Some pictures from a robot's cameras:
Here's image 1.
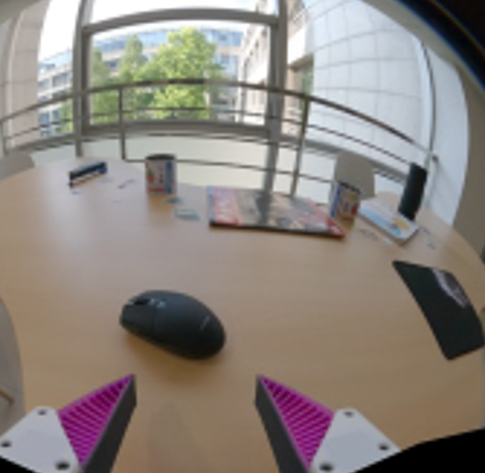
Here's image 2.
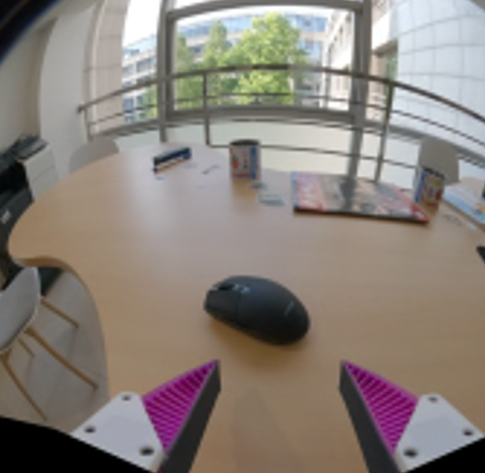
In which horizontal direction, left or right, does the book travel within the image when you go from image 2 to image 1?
left
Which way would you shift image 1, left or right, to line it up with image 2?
right
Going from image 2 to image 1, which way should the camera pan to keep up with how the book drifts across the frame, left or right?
left
